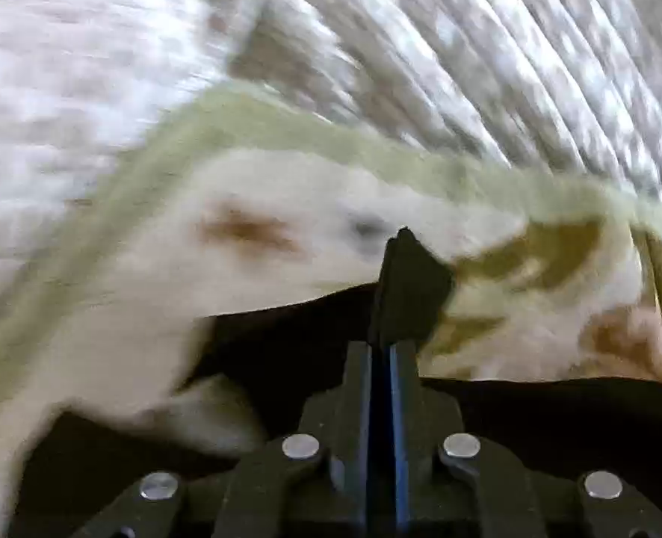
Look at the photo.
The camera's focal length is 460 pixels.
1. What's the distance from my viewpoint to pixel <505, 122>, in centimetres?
38.9 centimetres.
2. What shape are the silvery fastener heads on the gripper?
Round
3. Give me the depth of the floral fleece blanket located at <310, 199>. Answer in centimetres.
31.6 centimetres.
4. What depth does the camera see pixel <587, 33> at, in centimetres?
33.6 centimetres.
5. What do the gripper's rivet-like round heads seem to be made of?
They seem to be made of metal.
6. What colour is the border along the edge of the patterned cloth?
The border is pale green.
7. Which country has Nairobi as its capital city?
Kenya
